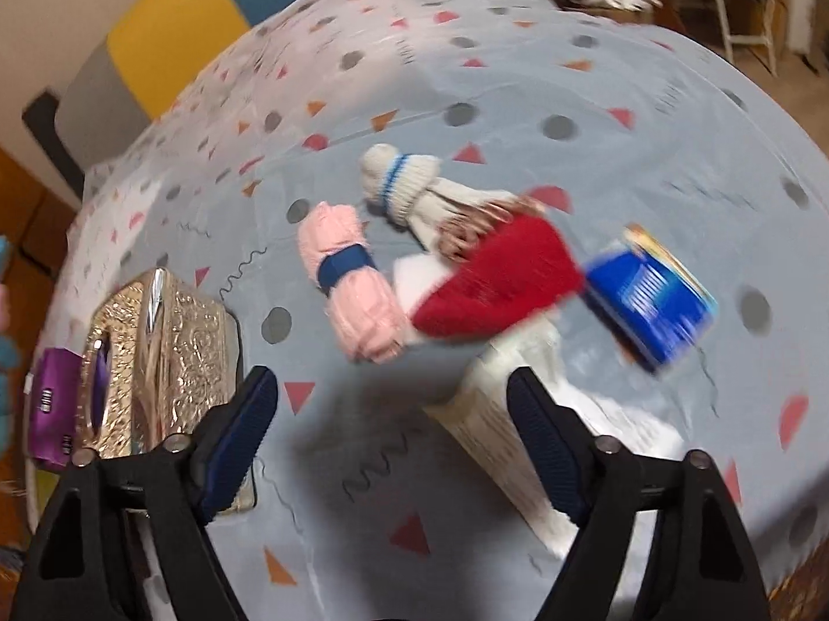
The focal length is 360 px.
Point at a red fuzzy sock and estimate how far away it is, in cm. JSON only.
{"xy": [504, 284], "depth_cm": 16.7}
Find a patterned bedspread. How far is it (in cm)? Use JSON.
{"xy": [516, 57], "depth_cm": 32.4}
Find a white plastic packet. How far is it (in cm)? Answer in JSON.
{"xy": [489, 414], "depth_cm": 16.1}
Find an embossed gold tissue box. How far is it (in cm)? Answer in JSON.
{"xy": [166, 348], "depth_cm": 19.7}
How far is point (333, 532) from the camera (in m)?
0.18
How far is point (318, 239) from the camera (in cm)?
25.5
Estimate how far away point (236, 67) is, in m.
0.62
